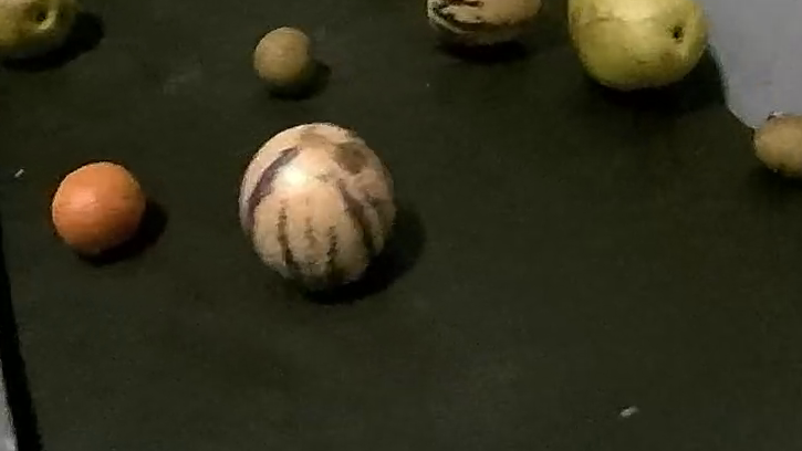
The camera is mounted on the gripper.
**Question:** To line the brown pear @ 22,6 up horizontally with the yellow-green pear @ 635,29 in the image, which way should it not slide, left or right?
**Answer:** Left

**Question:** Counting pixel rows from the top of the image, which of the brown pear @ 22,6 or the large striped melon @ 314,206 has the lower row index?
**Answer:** The brown pear

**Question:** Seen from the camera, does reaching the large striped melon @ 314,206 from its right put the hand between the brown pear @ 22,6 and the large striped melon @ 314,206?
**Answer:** No

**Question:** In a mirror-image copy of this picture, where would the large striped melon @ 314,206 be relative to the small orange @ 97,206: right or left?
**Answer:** Left

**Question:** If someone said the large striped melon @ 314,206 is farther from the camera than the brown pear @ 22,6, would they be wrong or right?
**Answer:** Wrong

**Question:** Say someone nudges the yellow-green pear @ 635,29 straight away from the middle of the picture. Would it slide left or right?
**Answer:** Right

